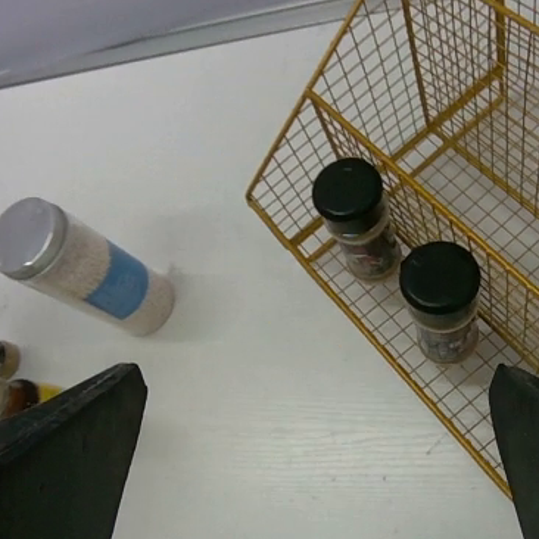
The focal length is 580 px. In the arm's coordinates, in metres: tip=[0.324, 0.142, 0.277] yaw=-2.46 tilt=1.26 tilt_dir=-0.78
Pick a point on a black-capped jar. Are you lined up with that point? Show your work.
Black-capped jar: at (349, 201)
Spot straight below the gripper: (446, 471)
Offset right in the image ≈ -0.025 m
Offset up in the image ≈ 0.133 m
Image right, in the arm's axes = (cos(yaw), sin(yaw)) = (cos(-2.46), sin(-2.46)) = (-0.777, -0.630)
Image up, in the arm's axes = (-sin(yaw), cos(yaw)) = (0.630, -0.777)
Move = offset right × image right + offset up × image up = -0.025 × (-0.777, -0.630) + 0.133 × (0.630, -0.777) = (0.103, -0.088) m
New position = tip + move = (0.324, 0.142) + (0.103, -0.088) = (0.427, 0.054) m
Distance to move = √(0.103² + (-0.088)²) = 0.135 m
Lined up (within 0.02 m)? 0.135 ≥ 0.02, so no
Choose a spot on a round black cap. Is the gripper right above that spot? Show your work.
Round black cap: at (441, 276)
Spot straight below the gripper: (446, 471)
Offset right in the image ≈ 0.021 m
Offset up in the image ≈ 0.082 m
Image right, in the arm's axes = (cos(yaw), sin(yaw)) = (cos(-2.46), sin(-2.46)) = (-0.777, -0.630)
Image up, in the arm's axes = (-sin(yaw), cos(yaw)) = (0.630, -0.777)
Move = offset right × image right + offset up × image up = 0.021 × (-0.777, -0.630) + 0.082 × (0.630, -0.777) = (0.035, -0.077) m
New position = tip + move = (0.324, 0.142) + (0.035, -0.077) = (0.359, 0.065) m
Distance to move = √(0.035² + (-0.077)²) = 0.085 m
Lined up (within 0.02 m)? 0.085 ≥ 0.02, so no
